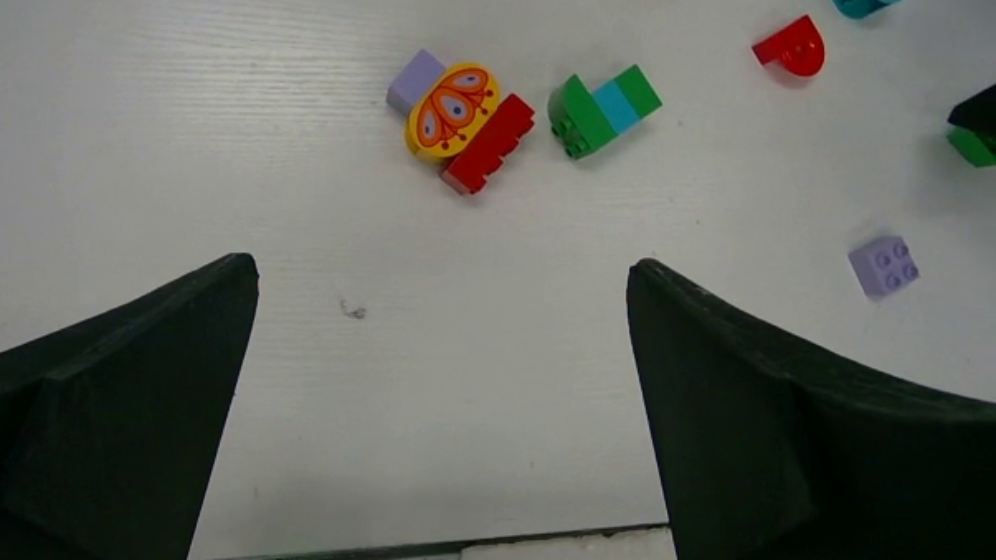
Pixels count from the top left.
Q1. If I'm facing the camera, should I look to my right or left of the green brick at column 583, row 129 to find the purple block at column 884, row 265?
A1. Left.

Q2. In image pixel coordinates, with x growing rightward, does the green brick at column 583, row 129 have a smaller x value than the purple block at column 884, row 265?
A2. Yes.

